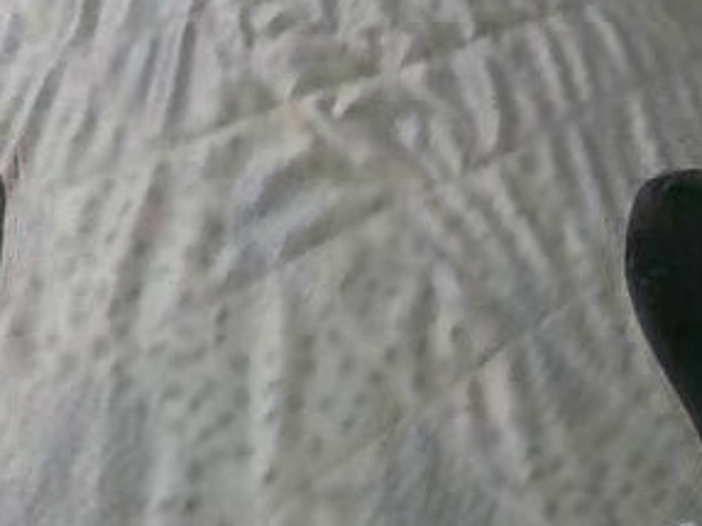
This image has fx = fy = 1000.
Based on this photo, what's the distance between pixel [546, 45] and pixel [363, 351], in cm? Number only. 36
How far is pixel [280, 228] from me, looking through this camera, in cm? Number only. 51
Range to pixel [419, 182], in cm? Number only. 58
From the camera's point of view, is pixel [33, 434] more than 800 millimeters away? No
